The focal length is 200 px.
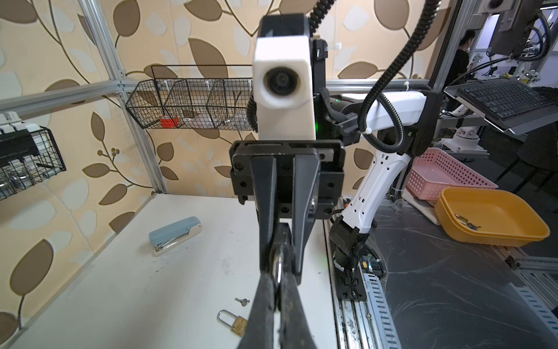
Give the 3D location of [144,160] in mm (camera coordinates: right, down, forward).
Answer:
(-558, -55, 811)

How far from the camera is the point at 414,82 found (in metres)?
0.584

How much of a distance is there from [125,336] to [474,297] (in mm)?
825

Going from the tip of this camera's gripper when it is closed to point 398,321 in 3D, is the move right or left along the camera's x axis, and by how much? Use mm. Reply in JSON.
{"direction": "right", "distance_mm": 272}

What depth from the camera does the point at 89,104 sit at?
1.962 ft

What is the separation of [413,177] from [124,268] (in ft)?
3.406

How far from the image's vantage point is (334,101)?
272mm

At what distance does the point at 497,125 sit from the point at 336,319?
582 millimetres

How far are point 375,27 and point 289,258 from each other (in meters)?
0.664

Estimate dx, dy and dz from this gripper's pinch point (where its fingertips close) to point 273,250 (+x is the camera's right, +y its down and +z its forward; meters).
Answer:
(-0.002, -0.011, 0.015)

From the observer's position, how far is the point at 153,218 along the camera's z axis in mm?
724

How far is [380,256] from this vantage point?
573mm

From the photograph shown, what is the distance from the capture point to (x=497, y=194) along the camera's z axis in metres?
0.649

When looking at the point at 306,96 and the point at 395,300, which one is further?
the point at 395,300

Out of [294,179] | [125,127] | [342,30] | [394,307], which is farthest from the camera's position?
[125,127]

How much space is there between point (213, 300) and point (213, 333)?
0.068m

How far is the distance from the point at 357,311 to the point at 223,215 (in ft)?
1.654

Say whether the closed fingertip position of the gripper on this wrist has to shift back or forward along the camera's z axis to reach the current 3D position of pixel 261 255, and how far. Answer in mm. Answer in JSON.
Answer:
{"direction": "forward", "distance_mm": 18}

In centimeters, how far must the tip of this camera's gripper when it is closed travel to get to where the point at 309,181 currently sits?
6.8

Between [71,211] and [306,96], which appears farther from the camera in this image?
[71,211]

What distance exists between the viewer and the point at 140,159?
79.5cm

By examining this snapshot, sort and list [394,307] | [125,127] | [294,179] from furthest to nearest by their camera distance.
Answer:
[125,127], [394,307], [294,179]

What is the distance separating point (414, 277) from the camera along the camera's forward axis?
20.58 inches

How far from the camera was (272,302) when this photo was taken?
76mm

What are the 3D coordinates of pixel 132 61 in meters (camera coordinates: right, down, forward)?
(-0.494, -0.356, 0.655)

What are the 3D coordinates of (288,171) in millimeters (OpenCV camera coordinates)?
(8, -2, 162)

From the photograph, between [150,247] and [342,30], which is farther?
[150,247]
